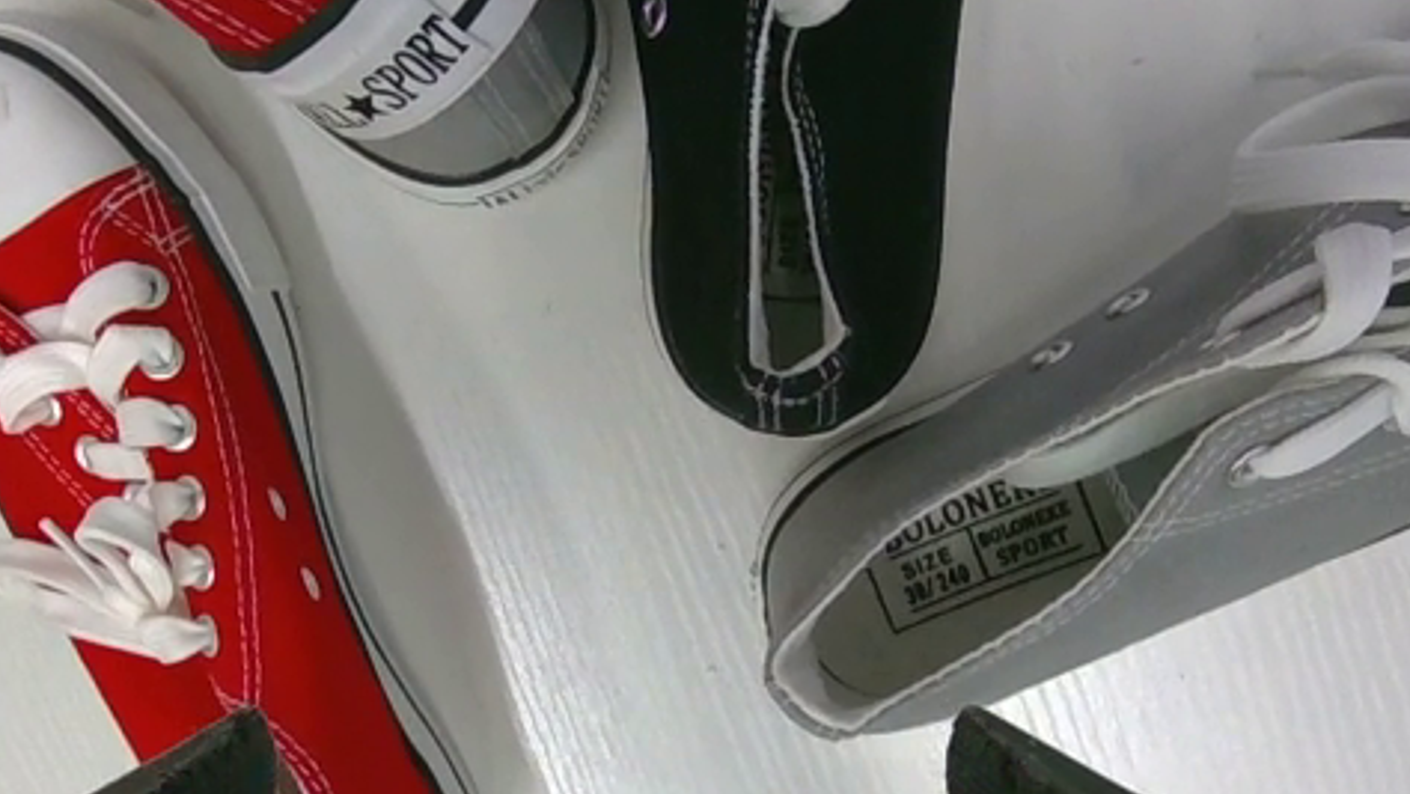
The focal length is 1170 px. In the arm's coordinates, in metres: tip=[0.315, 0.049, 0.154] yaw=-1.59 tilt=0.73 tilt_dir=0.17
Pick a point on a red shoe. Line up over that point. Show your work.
Red shoe: at (93, 263)
Where the gripper would land: (708, 570)
Error right in the image ≈ -0.129 m
Error up in the image ≈ 0.074 m
Image right, in the arm's axes = (cos(yaw), sin(yaw)) = (cos(-1.59), sin(-1.59)) = (-0.019, -1.000)
Image up, in the arm's axes = (-sin(yaw), cos(yaw)) = (1.000, -0.019)
Move = error right * image right + error up * image up = -0.129 * (-0.019, -1.000) + 0.074 * (1.000, -0.019) = (0.076, 0.128) m
Target = tip + move = (0.315, 0.049) + (0.076, 0.128) = (0.391, 0.177) m
Distance to move = sqrt(0.076^2 + 0.128^2) = 0.149 m
Lined up before moving (within 0.02 m)? 0.149 >= 0.02, so no
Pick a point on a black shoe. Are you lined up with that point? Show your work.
Black shoe: at (798, 90)
Where the gripper would land: (708, 570)
Error right in the image ≈ 0.022 m
Error up in the image ≈ 0.098 m
Image right, in the arm's axes = (cos(yaw), sin(yaw)) = (cos(-1.59), sin(-1.59)) = (-0.019, -1.000)
Image up, in the arm's axes = (-sin(yaw), cos(yaw)) = (1.000, -0.019)
Move = error right * image right + error up * image up = 0.022 * (-0.019, -1.000) + 0.098 * (1.000, -0.019) = (0.098, -0.024) m
Target = tip + move = (0.315, 0.049) + (0.098, -0.024) = (0.413, 0.025) m
Distance to move = sqrt(0.098^2 + (-0.024)^2) = 0.101 m
Lined up (within 0.02 m)? 0.101 >= 0.02, so no
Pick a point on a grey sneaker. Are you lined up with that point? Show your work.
Grey sneaker: at (1349, 361)
Where the gripper would land: (708, 570)
Error right in the image ≈ 0.114 m
Error up in the image ≈ 0.047 m
Image right, in the arm's axes = (cos(yaw), sin(yaw)) = (cos(-1.59), sin(-1.59)) = (-0.019, -1.000)
Image up, in the arm's axes = (-sin(yaw), cos(yaw)) = (1.000, -0.019)
Move = error right * image right + error up * image up = 0.114 * (-0.019, -1.000) + 0.047 * (1.000, -0.019) = (0.045, -0.115) m
Target = tip + move = (0.315, 0.049) + (0.045, -0.115) = (0.360, -0.066) m
Distance to move = sqrt(0.045^2 + (-0.115)^2) = 0.123 m
Lined up (within 0.02 m)? 0.123 >= 0.02, so no
